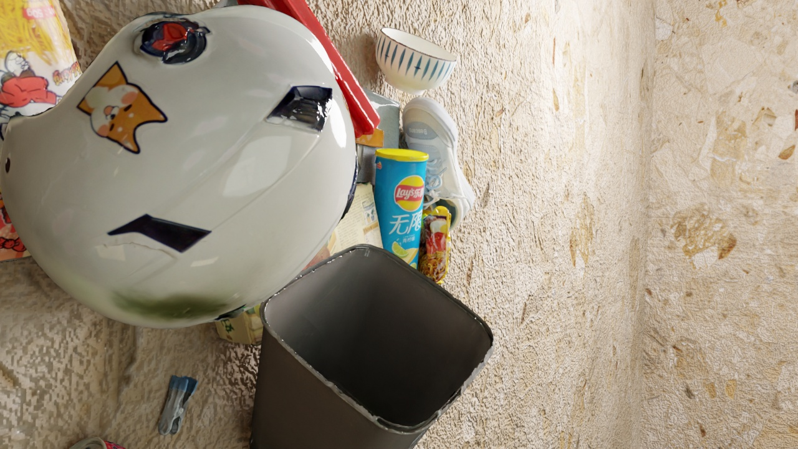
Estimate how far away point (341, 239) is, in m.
0.64
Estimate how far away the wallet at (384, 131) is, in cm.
79.6
